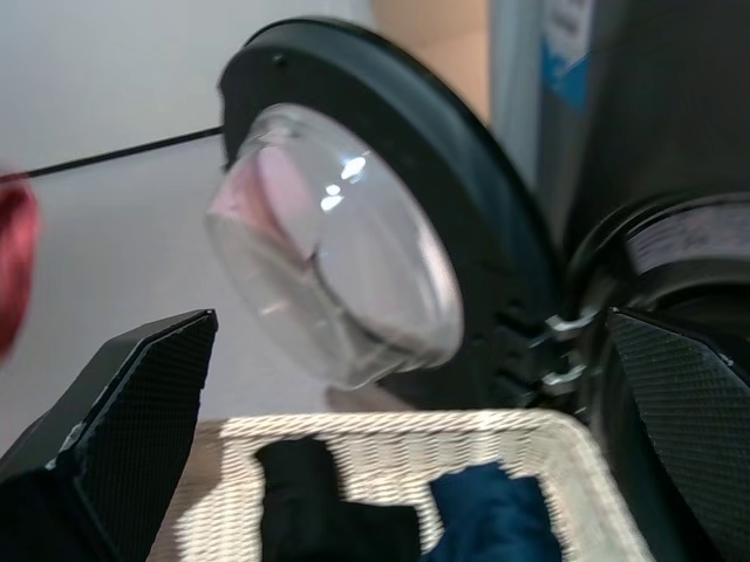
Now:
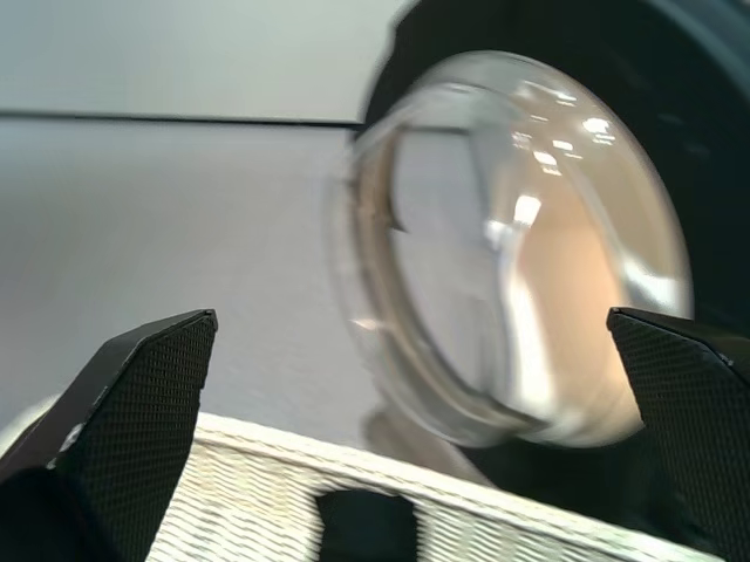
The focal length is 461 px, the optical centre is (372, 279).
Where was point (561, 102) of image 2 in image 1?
[336, 137]
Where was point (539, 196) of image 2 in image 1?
[342, 204]
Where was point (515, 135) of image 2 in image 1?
[318, 163]
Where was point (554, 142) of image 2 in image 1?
[341, 164]
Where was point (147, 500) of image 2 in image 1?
on the gripper
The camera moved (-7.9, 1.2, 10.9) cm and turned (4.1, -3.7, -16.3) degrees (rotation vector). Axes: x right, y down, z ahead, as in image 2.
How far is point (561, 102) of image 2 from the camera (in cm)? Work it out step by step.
Same point in image 1: (336, 137)
Lens distortion: small
Corrected for the turn = (336, 137) rotated by (-4.1, 3.7, 16.3) degrees = (402, 172)
Shift in x = 402 - 561 = -159 px
Pixels from centre = 402 - 372 = 30 px
Depth = (focal length * move right - pixels from centre * move ahead) / shift = (461 * (-7.9) - 30 * 10.9) / (-159) = (-3641.9 - 327) / (-159) = -3968.9 / (-159) = 25.0 cm
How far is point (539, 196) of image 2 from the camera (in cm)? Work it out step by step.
Same point in image 1: (342, 204)
Lens distortion: small
Corrected for the turn = (342, 204) rotated by (-4.1, 3.7, 16.3) degrees = (389, 236)
Shift in x = 389 - 539 = -150 px
Pixels from centre = 389 - 372 = 17 px
Depth = (focal length * move right - pixels from centre * move ahead) / shift = (461 * (-7.9) - 17 * 10.9) / (-150) = (-3641.9 - 185.3) / (-150) = -3827.2 / (-150) = 25.5 cm
